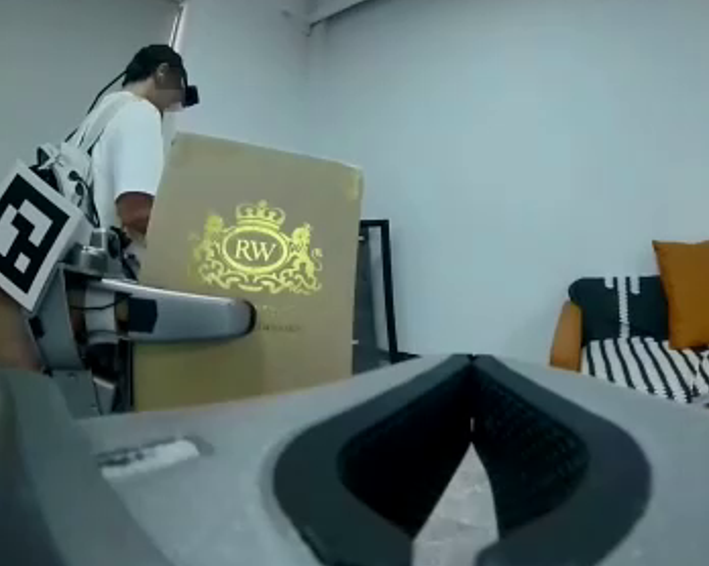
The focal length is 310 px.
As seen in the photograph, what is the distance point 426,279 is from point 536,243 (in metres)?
0.705

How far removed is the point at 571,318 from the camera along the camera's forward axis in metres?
1.112

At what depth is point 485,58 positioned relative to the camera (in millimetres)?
1287

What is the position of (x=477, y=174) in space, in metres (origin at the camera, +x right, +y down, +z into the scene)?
(0.646, -0.582, 1.492)

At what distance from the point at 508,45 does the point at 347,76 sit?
1.193 m

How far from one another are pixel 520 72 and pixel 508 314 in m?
1.368

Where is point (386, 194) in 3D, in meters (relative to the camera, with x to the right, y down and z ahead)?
(0.181, -0.554, 1.912)

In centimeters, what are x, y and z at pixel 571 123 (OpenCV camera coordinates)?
(103.0, -76.6, 109.1)

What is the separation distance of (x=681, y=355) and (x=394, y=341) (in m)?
1.506

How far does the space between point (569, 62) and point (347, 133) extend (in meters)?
1.523

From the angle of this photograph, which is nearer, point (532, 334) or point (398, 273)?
point (532, 334)

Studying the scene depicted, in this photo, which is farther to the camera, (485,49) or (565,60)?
(485,49)

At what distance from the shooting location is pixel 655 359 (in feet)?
2.748

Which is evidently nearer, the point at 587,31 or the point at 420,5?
the point at 587,31

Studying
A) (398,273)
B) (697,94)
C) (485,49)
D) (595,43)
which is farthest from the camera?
(398,273)

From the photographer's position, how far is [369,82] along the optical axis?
183.3cm

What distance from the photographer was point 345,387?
10.0 centimetres

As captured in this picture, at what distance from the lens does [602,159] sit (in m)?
1.042

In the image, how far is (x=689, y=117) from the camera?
2.243ft

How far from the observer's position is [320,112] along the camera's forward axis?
216.7 cm

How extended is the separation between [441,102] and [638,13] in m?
1.258

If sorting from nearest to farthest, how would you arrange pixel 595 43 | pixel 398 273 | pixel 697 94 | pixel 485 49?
pixel 697 94 → pixel 595 43 → pixel 485 49 → pixel 398 273

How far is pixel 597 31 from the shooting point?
84.4 cm
